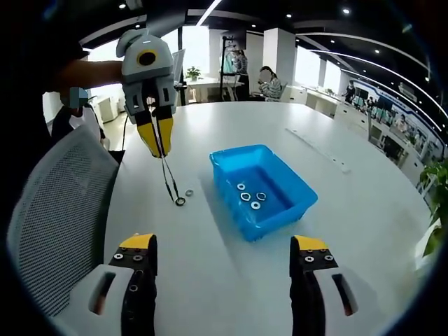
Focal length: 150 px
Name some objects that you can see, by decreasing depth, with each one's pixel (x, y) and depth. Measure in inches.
- green potted plant: [194, 73], 103.6 in
- white plastic strip: [340, 164], 14.0 in
- blue plastic tray: [262, 193], 10.2 in
- metal washer: [245, 197], 10.0 in
- metal washer: [261, 197], 10.0 in
- metal washer: [180, 201], 9.6 in
- metal washer: [255, 205], 9.5 in

